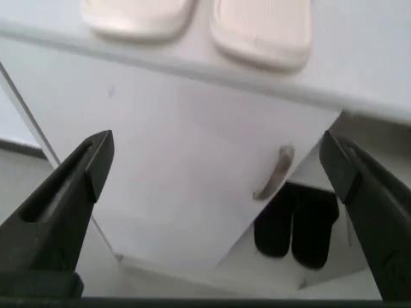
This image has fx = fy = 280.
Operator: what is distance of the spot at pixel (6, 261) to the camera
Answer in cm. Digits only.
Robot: 6
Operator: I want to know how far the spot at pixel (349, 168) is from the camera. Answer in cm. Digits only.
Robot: 10
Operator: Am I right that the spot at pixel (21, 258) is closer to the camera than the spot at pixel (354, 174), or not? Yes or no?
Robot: Yes.
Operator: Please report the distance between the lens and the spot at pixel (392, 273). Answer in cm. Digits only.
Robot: 8
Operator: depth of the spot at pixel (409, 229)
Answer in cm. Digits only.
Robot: 7
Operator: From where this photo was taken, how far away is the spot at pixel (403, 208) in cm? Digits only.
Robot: 8
